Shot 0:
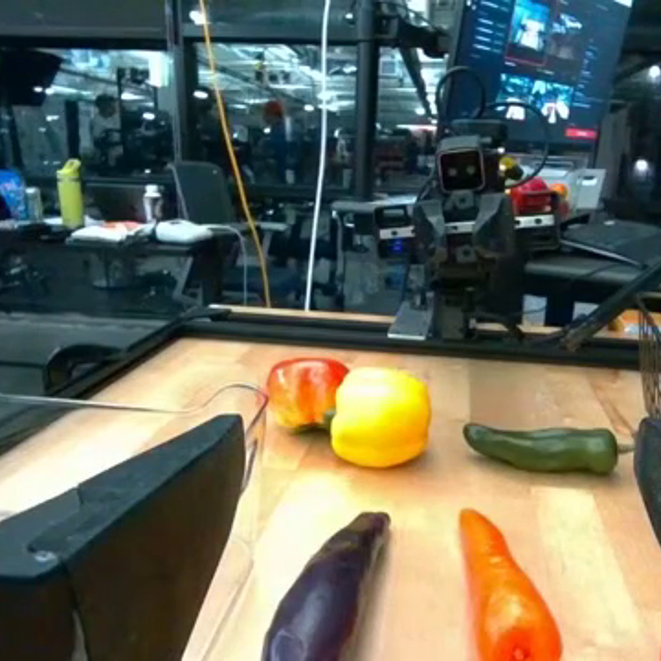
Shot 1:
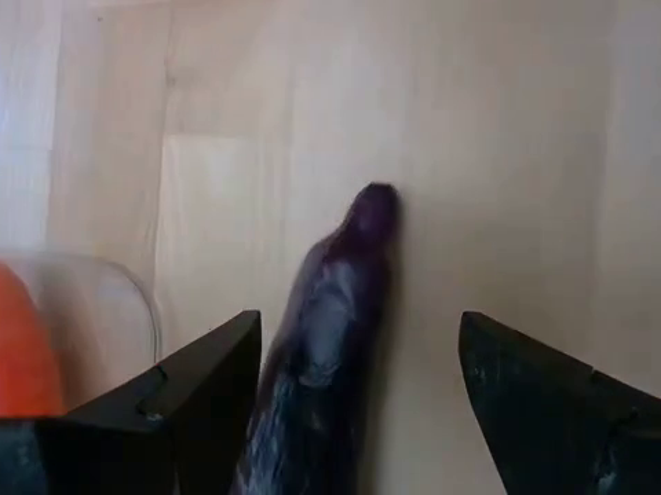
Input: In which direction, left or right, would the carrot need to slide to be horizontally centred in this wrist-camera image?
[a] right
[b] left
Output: [a]
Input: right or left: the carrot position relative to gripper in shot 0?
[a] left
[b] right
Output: [b]
